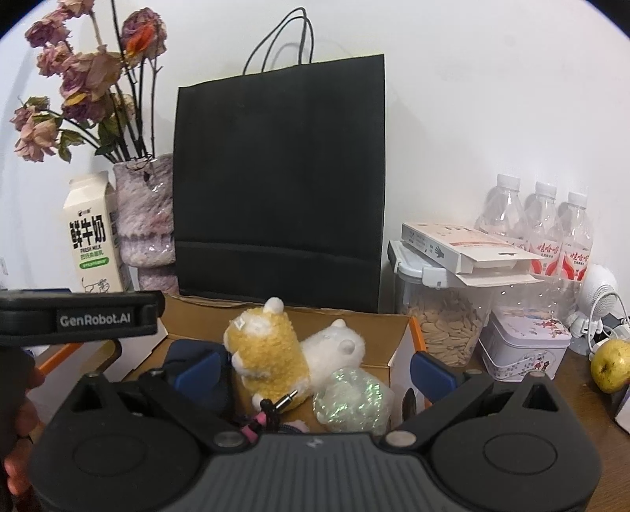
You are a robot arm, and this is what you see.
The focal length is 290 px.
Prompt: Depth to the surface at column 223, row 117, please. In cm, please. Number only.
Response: 27.2

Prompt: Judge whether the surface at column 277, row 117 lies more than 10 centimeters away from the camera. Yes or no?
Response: Yes

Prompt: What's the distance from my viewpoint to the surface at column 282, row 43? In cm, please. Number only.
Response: 30.9

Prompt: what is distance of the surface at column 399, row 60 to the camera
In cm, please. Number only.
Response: 28.8

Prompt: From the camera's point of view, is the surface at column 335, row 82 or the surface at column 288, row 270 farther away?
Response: surface at column 288, row 270

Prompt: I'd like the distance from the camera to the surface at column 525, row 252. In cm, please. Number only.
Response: 23.7

